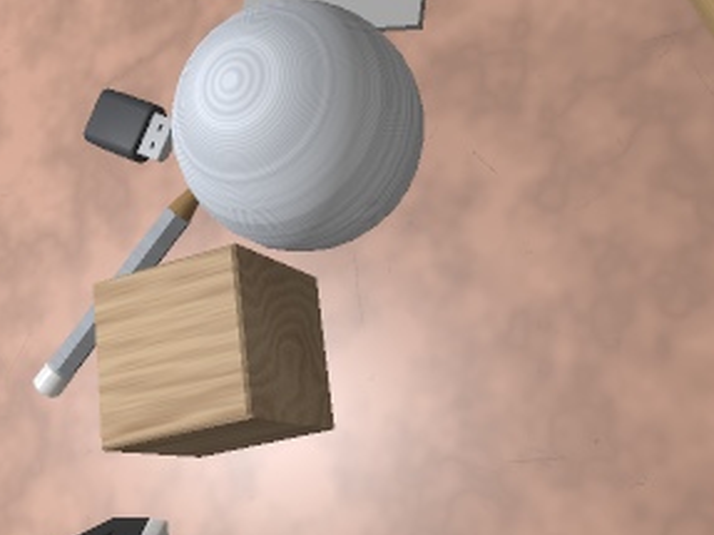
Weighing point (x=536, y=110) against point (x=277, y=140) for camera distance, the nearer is point (x=277, y=140).
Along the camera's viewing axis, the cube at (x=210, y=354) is 25.3cm out.
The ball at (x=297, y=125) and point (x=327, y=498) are 10.7cm apart.
